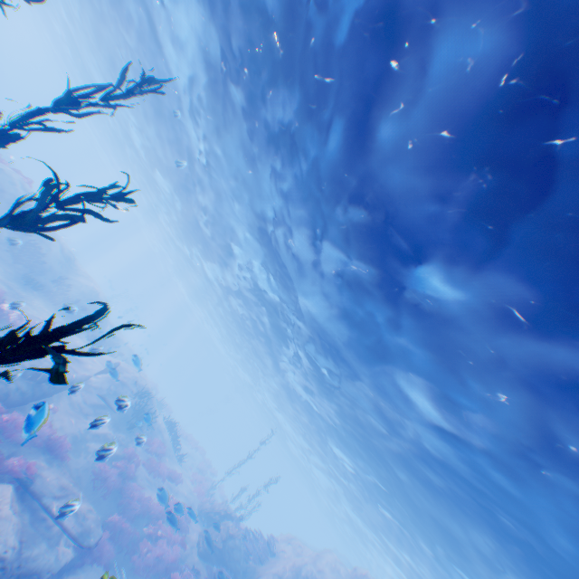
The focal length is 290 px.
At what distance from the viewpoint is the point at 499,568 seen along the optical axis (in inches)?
498

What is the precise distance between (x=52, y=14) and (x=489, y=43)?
158 feet

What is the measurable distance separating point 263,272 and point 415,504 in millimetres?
16244

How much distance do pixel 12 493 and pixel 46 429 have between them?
286cm

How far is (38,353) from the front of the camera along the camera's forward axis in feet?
7.04

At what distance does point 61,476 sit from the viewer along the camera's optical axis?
36.1 feet

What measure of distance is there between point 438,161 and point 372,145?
1.86 meters

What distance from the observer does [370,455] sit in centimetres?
1883

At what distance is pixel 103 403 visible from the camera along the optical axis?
16219mm

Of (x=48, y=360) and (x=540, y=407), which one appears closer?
(x=540, y=407)

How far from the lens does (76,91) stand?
576cm

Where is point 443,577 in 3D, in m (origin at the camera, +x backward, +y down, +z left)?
(-18.86, 18.77, -10.05)

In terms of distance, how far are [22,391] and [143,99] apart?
795 inches

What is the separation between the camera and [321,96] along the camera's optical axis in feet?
26.5

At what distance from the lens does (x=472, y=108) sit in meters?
5.42

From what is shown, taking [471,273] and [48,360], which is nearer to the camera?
[471,273]

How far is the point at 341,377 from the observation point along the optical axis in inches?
649

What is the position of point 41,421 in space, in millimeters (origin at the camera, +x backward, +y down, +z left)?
(-4500, 2046, 3860)

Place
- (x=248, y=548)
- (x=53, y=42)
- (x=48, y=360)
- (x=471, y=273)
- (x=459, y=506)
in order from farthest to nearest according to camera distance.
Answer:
(x=53, y=42), (x=248, y=548), (x=48, y=360), (x=459, y=506), (x=471, y=273)

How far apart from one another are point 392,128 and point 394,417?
1227cm

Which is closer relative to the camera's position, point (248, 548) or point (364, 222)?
point (364, 222)

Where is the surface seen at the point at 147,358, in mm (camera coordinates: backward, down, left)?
(-58188, 13910, 28639)

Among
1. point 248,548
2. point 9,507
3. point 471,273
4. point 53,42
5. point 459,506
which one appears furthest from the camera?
point 53,42
